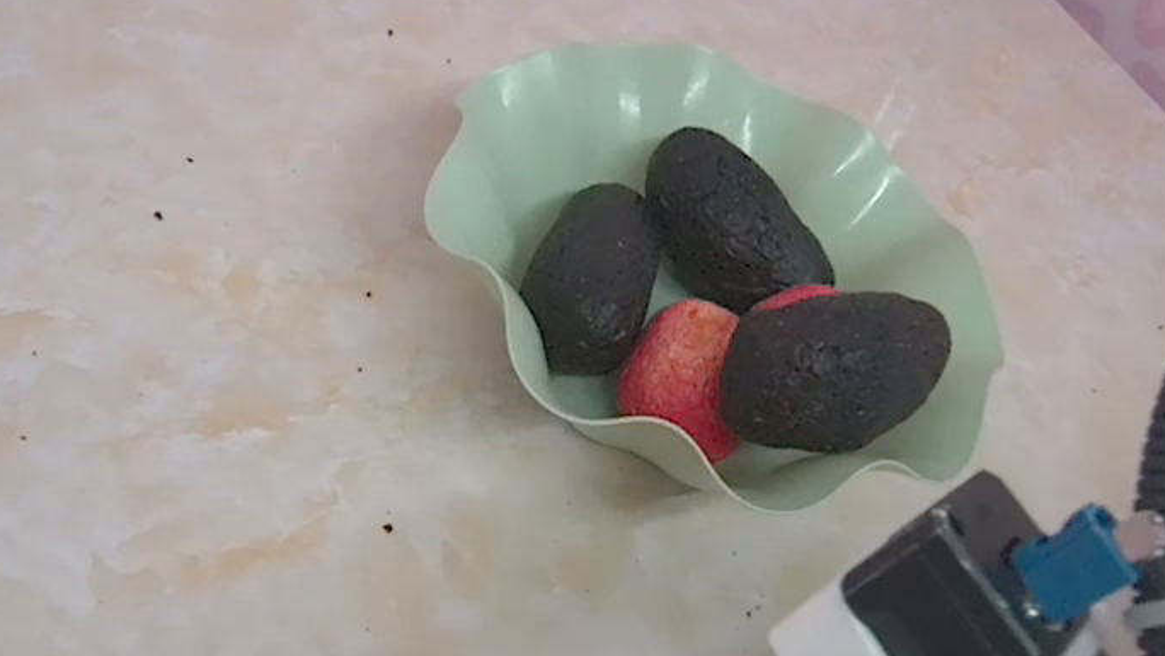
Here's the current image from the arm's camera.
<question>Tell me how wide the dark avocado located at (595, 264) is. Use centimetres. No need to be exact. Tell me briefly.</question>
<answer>Approximately 5 centimetres.</answer>
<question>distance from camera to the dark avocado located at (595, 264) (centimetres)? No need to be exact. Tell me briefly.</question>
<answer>Estimated at 42 centimetres.</answer>
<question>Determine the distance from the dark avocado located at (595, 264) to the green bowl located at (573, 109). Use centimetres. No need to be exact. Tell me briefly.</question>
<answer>Roughly 9 centimetres in a straight line.</answer>
